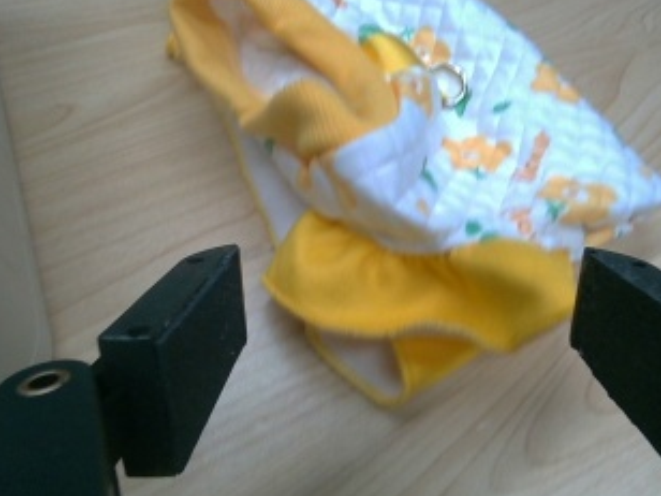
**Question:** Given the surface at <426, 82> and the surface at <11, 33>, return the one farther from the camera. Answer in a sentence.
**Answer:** The more distant is the surface at <11, 33>.

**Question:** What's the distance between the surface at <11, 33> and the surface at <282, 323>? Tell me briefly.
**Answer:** About 21.5 centimetres, straight-line.

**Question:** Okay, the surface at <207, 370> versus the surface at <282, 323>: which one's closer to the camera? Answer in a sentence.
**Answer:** The nearer one is the surface at <207, 370>.

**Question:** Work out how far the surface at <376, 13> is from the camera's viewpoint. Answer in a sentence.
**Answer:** The camera is 20.9 centimetres from the surface at <376, 13>.

